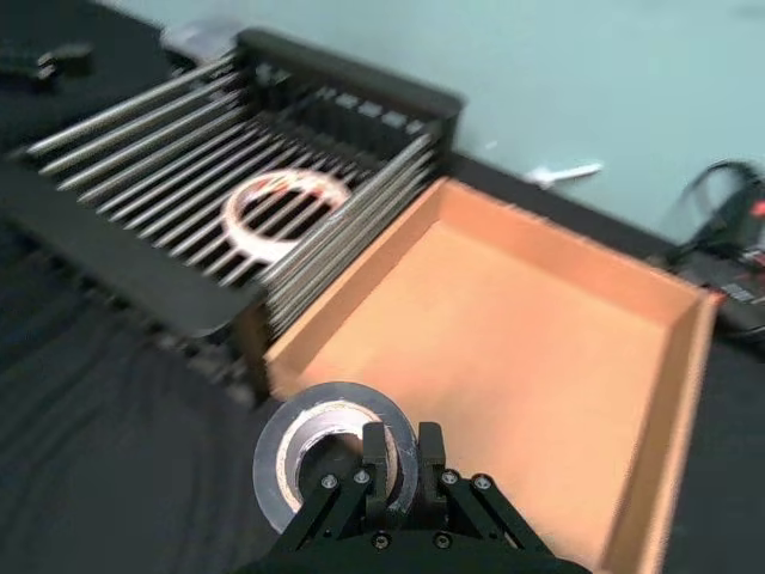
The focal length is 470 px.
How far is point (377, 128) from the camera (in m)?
0.388
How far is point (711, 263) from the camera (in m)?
0.314
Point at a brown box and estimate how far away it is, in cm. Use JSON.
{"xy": [554, 353], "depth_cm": 30.9}
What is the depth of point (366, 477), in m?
0.156
